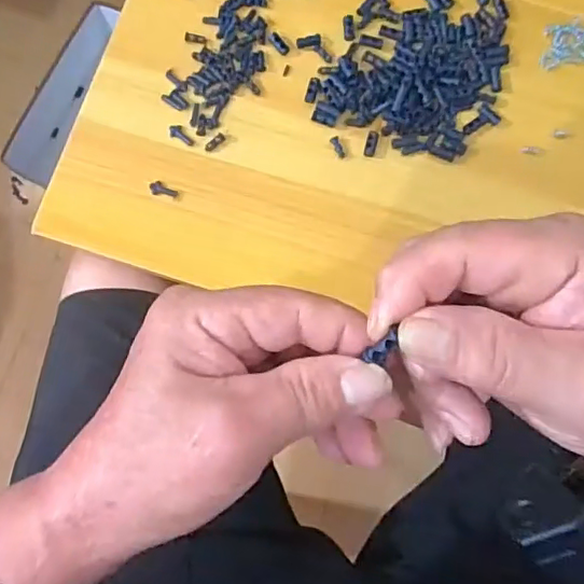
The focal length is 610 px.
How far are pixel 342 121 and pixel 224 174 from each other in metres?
0.10

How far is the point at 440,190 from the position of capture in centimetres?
44.2

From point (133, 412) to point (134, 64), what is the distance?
12.68 inches

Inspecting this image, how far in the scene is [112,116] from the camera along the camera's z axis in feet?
1.40

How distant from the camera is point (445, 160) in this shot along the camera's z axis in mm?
447

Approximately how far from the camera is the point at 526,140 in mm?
455

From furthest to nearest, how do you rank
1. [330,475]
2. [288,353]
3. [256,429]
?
[330,475], [288,353], [256,429]

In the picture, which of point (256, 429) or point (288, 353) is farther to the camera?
point (288, 353)

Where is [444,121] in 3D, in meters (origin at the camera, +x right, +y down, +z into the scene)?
(0.111, -0.126, 0.449)

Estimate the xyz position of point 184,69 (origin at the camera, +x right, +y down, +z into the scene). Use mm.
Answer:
(-80, -167, 440)

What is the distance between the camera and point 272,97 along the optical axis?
0.45 metres

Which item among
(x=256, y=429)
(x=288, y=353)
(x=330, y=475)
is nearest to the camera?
(x=256, y=429)

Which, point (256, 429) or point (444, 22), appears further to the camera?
point (444, 22)

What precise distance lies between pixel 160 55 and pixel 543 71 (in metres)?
0.29

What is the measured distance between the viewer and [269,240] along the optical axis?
1.423 ft

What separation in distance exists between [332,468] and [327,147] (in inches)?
22.93

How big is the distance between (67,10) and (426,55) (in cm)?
77.0

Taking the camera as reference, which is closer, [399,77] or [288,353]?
[288,353]

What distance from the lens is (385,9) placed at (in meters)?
0.46

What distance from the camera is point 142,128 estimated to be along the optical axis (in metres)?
0.43

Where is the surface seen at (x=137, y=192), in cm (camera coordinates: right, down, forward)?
(-11.1, -7.1, 42.4)

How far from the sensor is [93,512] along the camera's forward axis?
202mm

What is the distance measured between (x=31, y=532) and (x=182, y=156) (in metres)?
0.29
